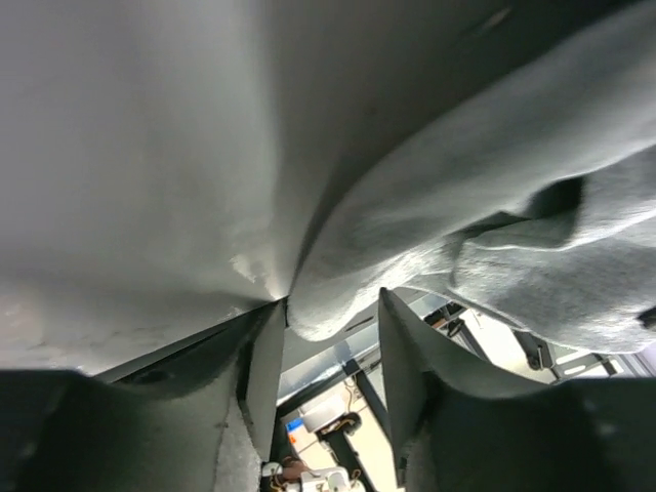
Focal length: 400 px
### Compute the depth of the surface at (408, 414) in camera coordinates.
Approximately 0.078 metres.

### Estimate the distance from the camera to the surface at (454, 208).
Depth: 0.086 metres.

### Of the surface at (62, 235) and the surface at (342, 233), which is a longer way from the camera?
I think the surface at (342, 233).

